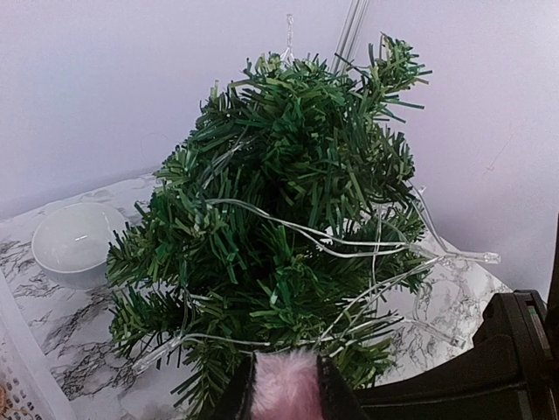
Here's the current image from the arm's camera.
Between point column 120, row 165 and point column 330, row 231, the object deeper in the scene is point column 120, row 165.
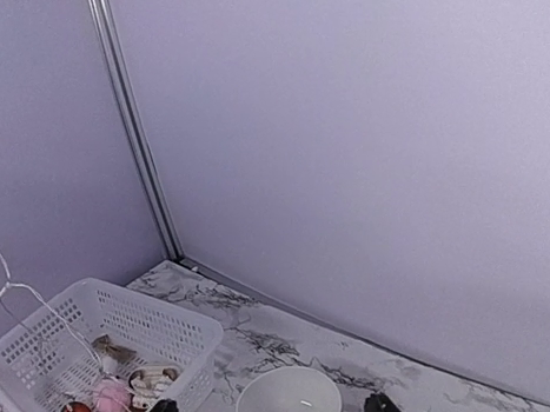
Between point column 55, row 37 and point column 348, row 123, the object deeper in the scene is point column 55, row 37.
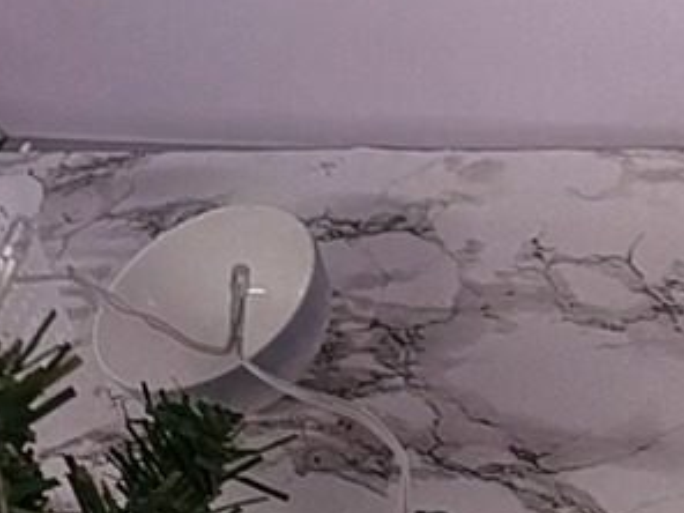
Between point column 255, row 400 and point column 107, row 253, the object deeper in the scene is point column 107, row 253.
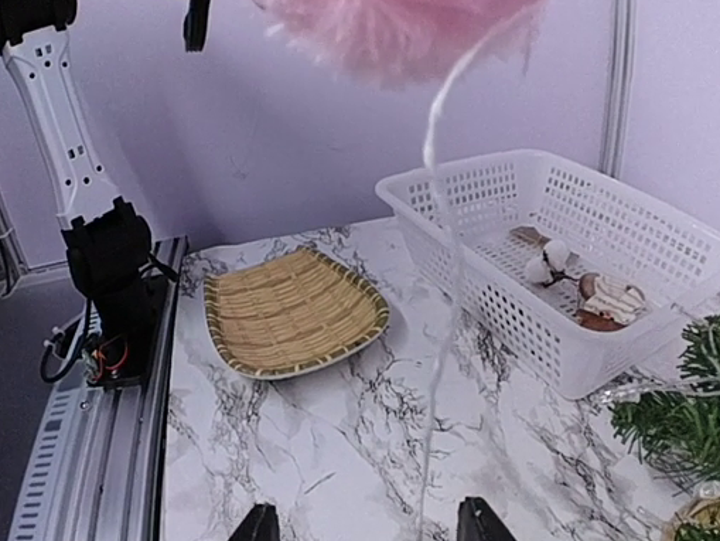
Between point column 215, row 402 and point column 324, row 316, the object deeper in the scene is point column 324, row 316.
